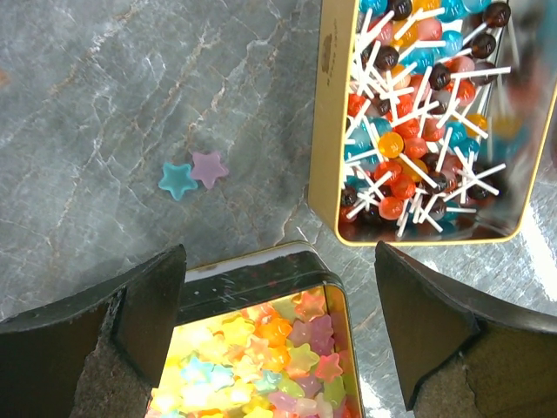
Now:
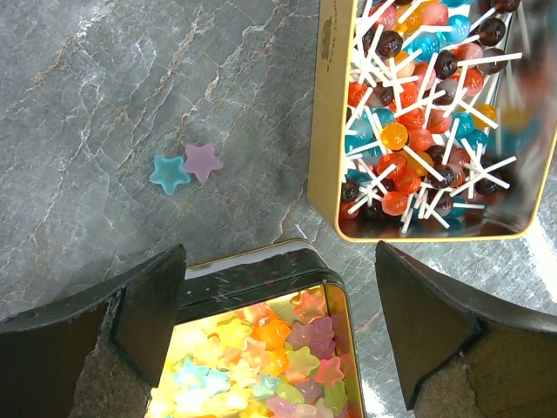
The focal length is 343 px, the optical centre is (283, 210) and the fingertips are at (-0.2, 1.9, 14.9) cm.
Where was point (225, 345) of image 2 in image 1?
[230, 342]
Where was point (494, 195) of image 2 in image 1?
[486, 200]
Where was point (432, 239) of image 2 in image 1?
[425, 243]
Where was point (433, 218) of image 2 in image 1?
[428, 222]
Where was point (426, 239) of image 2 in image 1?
[420, 243]
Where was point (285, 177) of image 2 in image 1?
[286, 183]
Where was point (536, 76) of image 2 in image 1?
[525, 87]
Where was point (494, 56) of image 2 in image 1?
[485, 69]
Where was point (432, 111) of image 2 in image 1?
[427, 121]
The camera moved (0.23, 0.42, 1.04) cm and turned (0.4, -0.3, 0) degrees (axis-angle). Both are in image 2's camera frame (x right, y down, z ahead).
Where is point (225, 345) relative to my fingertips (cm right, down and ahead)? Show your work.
In image 1: (230, 342)
Lens distortion: small
Corrected for the turn = (230, 342) rotated by (-0.4, 0.3, 0) degrees = (232, 345)
Shift in x = 232 − 225 = 7 px, too small to triangulate
Depth by eye ≈ 21.5 cm
Right of the camera = (x − centre x) × depth ÷ focal length = (225 − 283) × 21.5 ÷ 343 = -3.6 cm
Down from the camera = (y − centre y) × depth ÷ focal length = (345 − 210) × 21.5 ÷ 343 = 8.5 cm
Offset = (right, down, depth) − fingertips = (-3.6, 8.5, 21.5) − (-0.2, 1.9, 14.9) = (-3.4, 6.6, 6.6) cm
Between the fingers? no
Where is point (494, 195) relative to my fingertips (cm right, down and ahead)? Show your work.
In image 1: (486, 200)
Lens distortion: small
Corrected for the turn = (486, 200) rotated by (-0.4, 0.3, 0) degrees = (488, 202)
Shift in y = 202 − 195 = 7 px, too small to triangulate
Depth by eye ≈ 20.0 cm
Right of the camera ≈ 12.5 cm
Down from the camera ≈ -0.9 cm
Offset = (right, down, depth) − fingertips = (12.5, -0.9, 20.0) − (-0.2, 1.9, 14.9) = (12.7, -2.8, 5.1) cm
Between the fingers? no
